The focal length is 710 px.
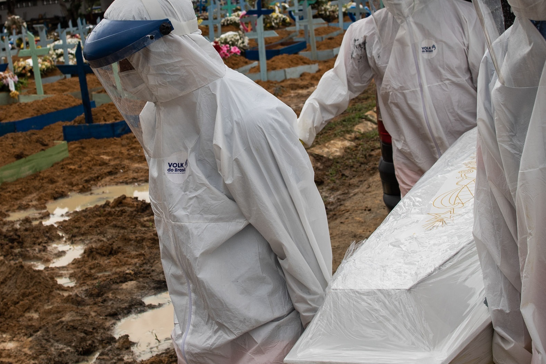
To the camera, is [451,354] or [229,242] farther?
[229,242]

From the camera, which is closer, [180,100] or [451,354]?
[451,354]

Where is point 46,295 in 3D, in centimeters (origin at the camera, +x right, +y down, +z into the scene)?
(-147, 72, 471)

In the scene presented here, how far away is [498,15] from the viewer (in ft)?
5.67

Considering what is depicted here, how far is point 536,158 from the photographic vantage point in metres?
1.59

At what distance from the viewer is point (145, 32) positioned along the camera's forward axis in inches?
80.7

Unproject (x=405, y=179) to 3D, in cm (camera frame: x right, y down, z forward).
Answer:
(69, -2, 375)

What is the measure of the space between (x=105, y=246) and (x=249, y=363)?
3550mm

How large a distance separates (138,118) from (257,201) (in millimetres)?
608

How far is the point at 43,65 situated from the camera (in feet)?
49.3

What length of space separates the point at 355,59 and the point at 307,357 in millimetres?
2388

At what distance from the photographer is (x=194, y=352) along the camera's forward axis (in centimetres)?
218

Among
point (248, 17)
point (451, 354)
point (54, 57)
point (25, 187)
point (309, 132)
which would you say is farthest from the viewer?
point (248, 17)

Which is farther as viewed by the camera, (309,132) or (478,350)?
(309,132)

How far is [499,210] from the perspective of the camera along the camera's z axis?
1.80 meters

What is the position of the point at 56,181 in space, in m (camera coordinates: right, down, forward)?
(-2.24, -0.02, 7.35)

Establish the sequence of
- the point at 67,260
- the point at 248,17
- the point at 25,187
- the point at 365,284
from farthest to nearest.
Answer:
1. the point at 248,17
2. the point at 25,187
3. the point at 67,260
4. the point at 365,284

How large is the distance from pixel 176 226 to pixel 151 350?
195 centimetres

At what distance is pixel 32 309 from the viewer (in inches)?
180

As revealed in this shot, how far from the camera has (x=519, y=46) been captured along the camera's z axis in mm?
1628

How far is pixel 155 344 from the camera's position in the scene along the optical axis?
158 inches

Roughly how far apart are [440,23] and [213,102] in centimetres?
182

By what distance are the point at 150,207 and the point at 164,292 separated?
66.7 inches
